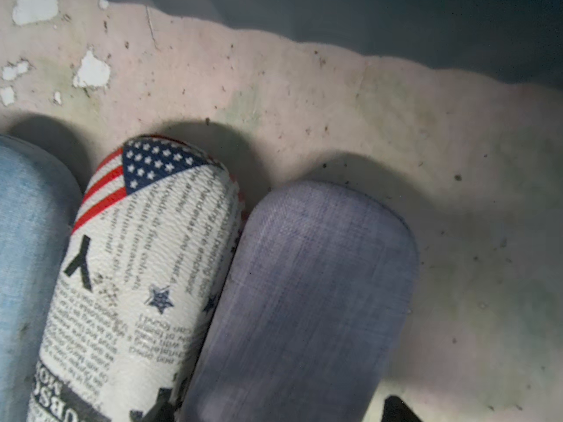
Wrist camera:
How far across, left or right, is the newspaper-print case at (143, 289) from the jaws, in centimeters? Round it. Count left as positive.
4
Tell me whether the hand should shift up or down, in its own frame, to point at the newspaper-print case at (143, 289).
up
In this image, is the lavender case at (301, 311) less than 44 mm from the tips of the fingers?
yes
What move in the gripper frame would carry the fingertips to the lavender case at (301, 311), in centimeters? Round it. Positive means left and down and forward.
-1, -3, 1
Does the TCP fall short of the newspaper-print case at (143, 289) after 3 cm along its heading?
no
